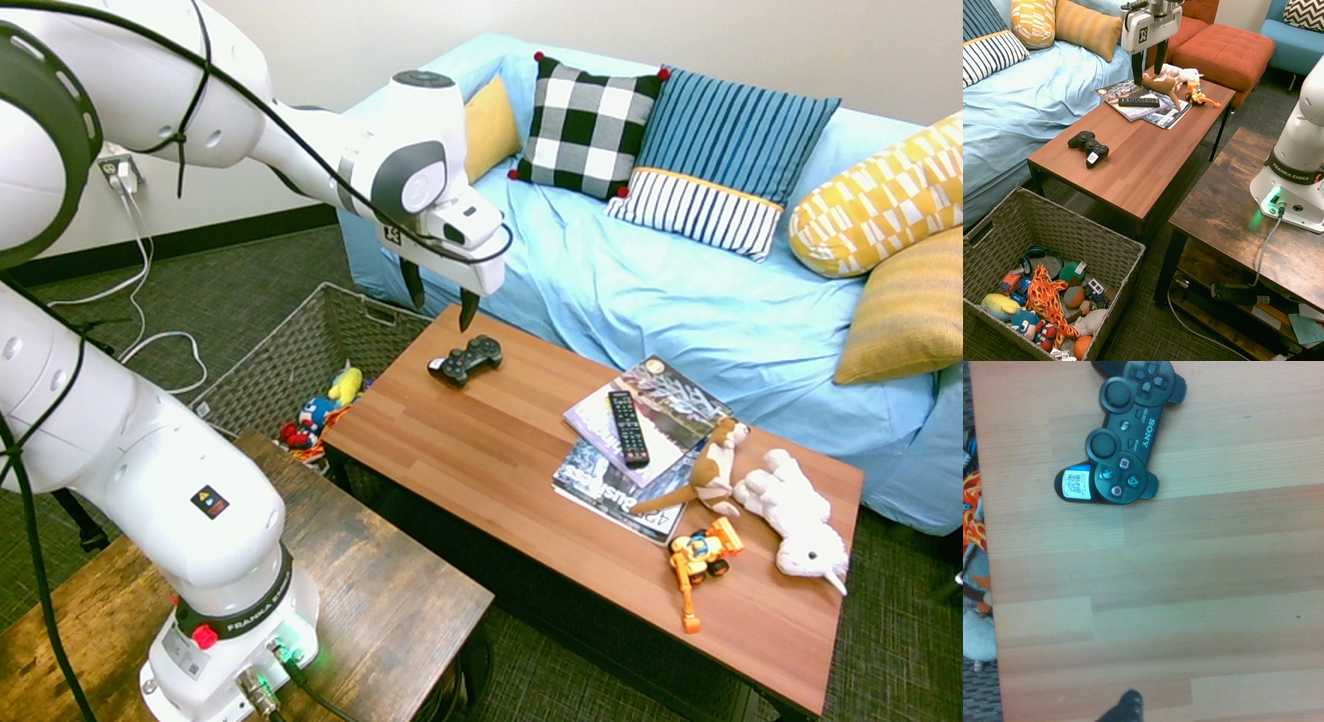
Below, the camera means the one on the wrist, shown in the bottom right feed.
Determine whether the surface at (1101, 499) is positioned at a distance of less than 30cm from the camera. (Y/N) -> N
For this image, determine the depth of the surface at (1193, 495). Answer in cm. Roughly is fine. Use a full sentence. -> From where the picture was taken, the surface at (1193, 495) is about 43cm away.
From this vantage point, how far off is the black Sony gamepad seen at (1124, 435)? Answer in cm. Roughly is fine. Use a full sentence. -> Along the camera's viewing axis, the black Sony gamepad seen at (1124, 435) is 40cm out.
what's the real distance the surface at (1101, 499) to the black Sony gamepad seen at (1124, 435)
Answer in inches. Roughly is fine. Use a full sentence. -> The Euclidean distance from the surface at (1101, 499) to the black Sony gamepad seen at (1124, 435) measures 2in.
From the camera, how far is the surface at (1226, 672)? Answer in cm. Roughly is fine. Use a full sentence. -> From where the picture was taken, the surface at (1226, 672) is about 44cm away.
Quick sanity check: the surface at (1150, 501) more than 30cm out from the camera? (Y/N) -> Y
